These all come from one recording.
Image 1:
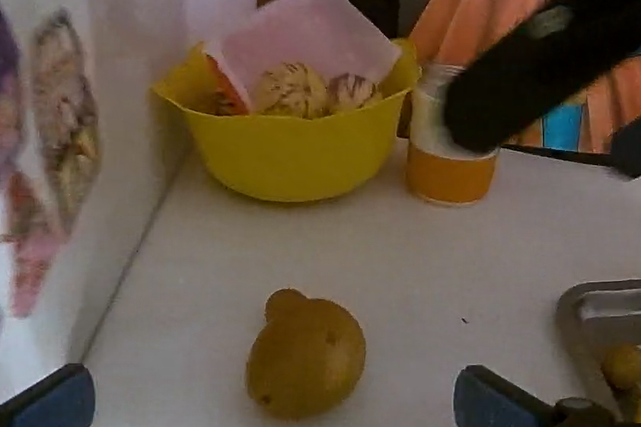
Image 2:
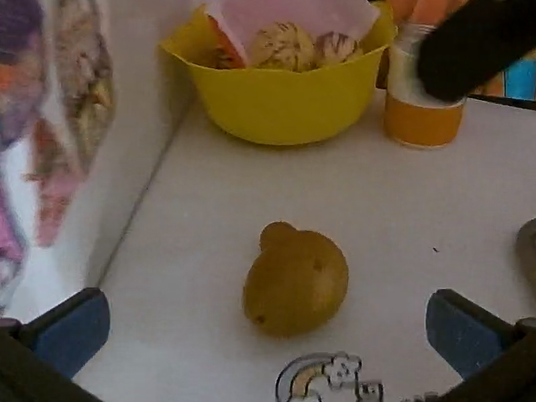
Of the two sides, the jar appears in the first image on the right.
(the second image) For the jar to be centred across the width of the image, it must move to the left.
